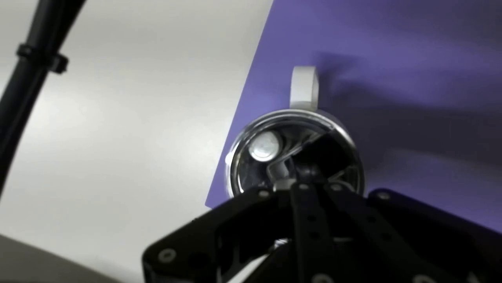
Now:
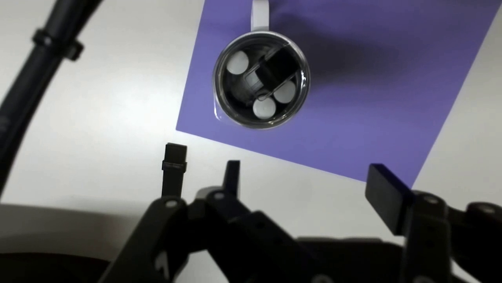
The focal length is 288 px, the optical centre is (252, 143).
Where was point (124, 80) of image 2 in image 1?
[160, 143]
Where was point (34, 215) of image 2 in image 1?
[61, 269]
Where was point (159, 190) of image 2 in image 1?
hidden
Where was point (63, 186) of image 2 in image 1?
[90, 244]
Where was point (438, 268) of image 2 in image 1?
on the gripper
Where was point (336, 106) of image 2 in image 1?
hidden
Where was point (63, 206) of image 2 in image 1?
[86, 266]
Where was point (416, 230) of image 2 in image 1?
on the gripper
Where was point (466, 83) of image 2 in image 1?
out of view
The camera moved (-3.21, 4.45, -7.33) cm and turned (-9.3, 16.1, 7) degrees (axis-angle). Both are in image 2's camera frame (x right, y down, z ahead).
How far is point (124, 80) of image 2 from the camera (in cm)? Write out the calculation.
Match in image 1: (160, 143)
Lens distortion: small
Corrected for the turn = (160, 143) rotated by (9.3, -16.1, -7) degrees = (55, 111)
Disparity in x = 55 - 124 = -69 px
Pixels from centre = 55 - 252 = -197 px
Depth = (focal length * move right - pixels from centre * move ahead) / disparity = (288 * (-3.21) - (-197) * (-7.33)) / (-69) = (-924.48 - 1444.01) / (-69) = -2368.49 / (-69) = 34.3 cm
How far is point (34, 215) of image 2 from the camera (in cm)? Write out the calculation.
Match in image 1: (61, 269)
Lens distortion: small
Corrected for the turn = (61, 269) rotated by (9.3, -16.1, -7) degrees = (-45, 272)
Disparity in x = -45 - 34 = -79 px
Pixels from centre = -45 - 252 = -297 px
Depth = (focal length * move right - pixels from centre * move ahead) / disparity = (288 * (-3.21) - (-297) * (-7.33)) / (-79) = (-924.48 - 2177.01) / (-79) = -3101.49 / (-79) = 39.3 cm
